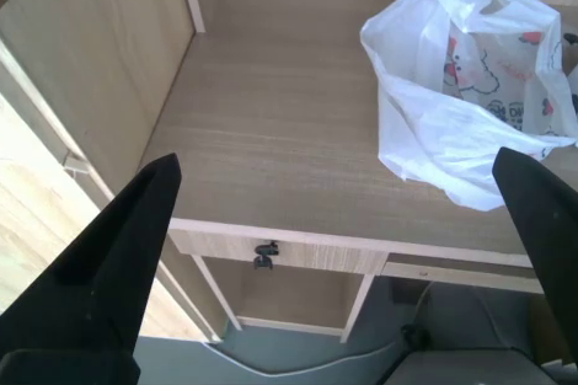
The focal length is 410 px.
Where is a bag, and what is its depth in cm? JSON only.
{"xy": [463, 44], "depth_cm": 59.0}
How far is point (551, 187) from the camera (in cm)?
10.1
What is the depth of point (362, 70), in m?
0.59
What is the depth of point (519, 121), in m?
0.53
